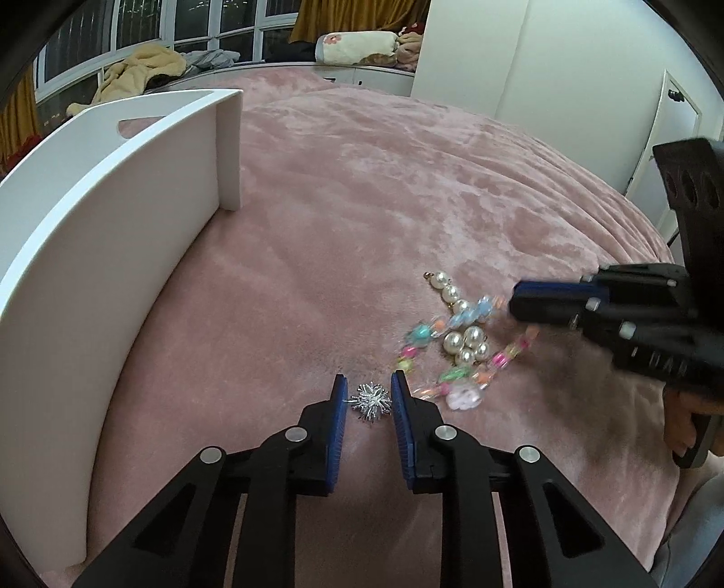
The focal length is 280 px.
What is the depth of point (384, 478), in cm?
10.6
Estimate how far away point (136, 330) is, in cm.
11.8
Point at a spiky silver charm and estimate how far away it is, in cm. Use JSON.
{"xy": [373, 400], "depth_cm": 12.5}
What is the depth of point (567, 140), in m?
0.850
